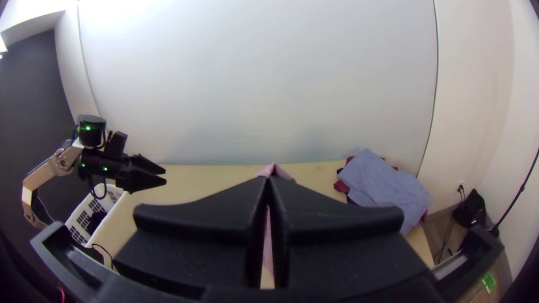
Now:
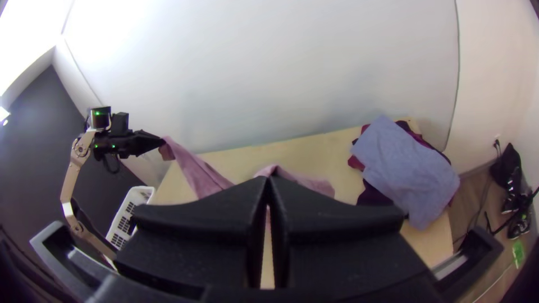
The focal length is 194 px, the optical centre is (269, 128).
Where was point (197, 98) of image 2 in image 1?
[197, 109]
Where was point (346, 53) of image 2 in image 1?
[342, 95]
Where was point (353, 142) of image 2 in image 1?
[338, 171]
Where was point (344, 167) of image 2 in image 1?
[330, 190]
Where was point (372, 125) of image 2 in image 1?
[357, 157]
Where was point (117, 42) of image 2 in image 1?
[132, 31]
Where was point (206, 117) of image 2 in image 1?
[199, 130]
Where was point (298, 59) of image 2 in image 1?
[302, 93]
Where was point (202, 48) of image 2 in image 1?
[219, 63]
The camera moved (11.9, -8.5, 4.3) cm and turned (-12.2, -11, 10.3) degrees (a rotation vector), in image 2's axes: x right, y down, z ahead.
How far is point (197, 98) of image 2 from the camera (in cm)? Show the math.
Same point in image 1: (197, 109)
Lens distortion: small
Without the rotation = (197, 109) rotated by (12.2, 11, -10.3) degrees = (229, 78)
Disparity in x = 229 − 197 = 32 px
Pixels from centre = 229 − 269 = -40 px
Depth = (focal length × move right − pixels from centre × move ahead) ÷ disparity = (194 × 11.9 − (-40) × 4.3) ÷ 32 = (2308.6 − (-172)) ÷ 32 = 2480.6 ÷ 32 = 77.5 cm
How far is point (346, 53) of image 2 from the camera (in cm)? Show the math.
Same point in image 1: (342, 95)
Lens distortion: too large to triangulate
Depth ≈ 54.6 cm
